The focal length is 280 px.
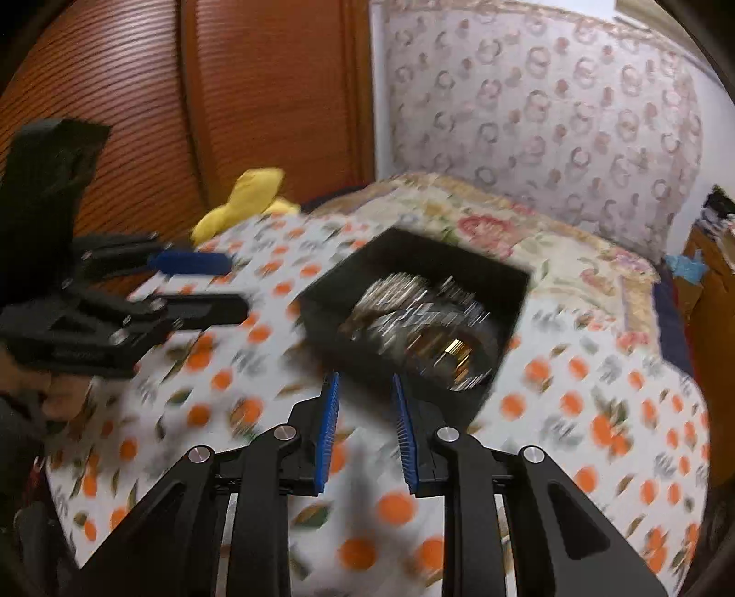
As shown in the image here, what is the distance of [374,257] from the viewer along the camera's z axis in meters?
0.236

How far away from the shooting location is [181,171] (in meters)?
0.631

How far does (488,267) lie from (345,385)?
14.3 centimetres

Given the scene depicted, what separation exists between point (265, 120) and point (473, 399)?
39.18 inches

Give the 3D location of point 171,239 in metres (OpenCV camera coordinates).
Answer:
(-0.592, -0.213, 0.695)

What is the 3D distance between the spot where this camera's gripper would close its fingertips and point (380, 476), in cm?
6.4

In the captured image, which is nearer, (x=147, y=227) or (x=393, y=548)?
(x=393, y=548)

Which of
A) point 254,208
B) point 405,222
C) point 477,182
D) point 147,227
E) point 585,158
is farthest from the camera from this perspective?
point 477,182

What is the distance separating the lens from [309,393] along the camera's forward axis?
19.0 centimetres

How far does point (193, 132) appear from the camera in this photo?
581 mm

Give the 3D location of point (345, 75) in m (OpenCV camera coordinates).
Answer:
(-0.086, -1.000, 0.896)

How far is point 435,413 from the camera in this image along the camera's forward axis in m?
0.094

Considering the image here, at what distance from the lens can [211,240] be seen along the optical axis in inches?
14.67

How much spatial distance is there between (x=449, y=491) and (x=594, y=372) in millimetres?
208

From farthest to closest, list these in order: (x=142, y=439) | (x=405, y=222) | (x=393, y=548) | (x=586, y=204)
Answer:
(x=586, y=204) > (x=405, y=222) > (x=142, y=439) > (x=393, y=548)

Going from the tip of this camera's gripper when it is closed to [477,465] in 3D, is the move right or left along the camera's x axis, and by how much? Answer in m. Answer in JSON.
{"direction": "right", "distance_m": 0.029}

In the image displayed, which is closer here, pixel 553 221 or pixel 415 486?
pixel 415 486

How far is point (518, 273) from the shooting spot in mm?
195

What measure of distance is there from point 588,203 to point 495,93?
94.2cm

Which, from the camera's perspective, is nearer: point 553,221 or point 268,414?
point 268,414

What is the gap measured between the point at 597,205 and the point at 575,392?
75.39 inches

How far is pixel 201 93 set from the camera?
0.519 meters

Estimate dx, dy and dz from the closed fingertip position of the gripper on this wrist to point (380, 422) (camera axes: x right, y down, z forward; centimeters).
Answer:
(0.8, 3.6, 4.3)

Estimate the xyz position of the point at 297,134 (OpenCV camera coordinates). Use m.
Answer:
(-0.252, -0.648, 0.881)

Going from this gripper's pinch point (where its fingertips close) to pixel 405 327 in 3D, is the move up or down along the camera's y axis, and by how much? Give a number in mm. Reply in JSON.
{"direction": "up", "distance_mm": 24}

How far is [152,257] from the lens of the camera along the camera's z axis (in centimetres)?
14.4

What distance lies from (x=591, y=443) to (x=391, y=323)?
0.183 metres
